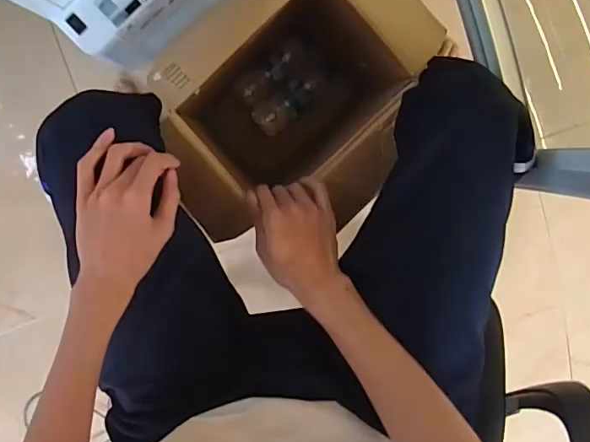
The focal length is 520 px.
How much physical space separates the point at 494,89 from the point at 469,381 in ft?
0.936

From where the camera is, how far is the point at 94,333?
16.38 inches

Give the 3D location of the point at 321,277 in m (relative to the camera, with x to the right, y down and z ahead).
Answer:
(0.027, 0.056, 0.518)

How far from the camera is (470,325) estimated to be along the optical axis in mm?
478

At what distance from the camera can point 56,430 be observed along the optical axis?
366 mm

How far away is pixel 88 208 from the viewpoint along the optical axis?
430 mm

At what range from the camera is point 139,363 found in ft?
1.664

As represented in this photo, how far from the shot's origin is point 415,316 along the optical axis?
0.456 metres

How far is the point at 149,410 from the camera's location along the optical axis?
48.2cm

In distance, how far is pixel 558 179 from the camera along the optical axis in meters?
0.468

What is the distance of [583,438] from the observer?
445 mm

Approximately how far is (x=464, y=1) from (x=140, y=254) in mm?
485

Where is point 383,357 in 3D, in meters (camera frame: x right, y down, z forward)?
(0.084, 0.124, 0.465)

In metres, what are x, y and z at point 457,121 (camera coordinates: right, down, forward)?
(0.149, -0.092, 0.449)
